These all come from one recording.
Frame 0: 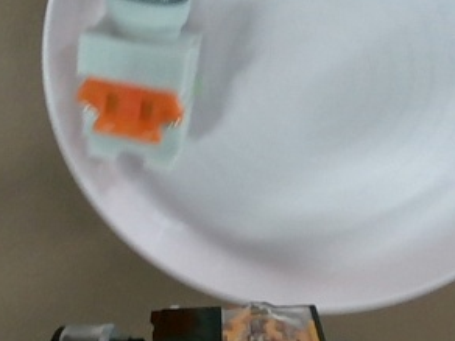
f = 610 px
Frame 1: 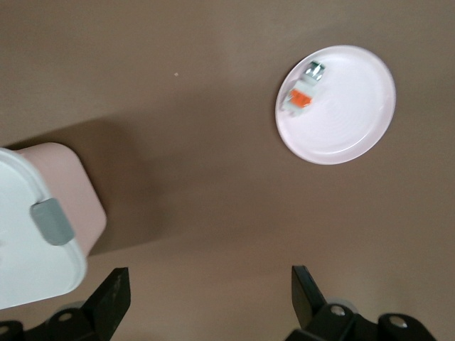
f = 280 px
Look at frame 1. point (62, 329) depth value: 0.10 m.
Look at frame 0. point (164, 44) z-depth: 0.19 m.
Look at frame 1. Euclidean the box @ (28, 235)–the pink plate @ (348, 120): 0.51 m.
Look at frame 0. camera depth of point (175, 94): 0.20 m.
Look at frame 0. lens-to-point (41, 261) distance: 0.27 m.
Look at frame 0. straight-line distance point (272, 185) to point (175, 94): 0.06 m.
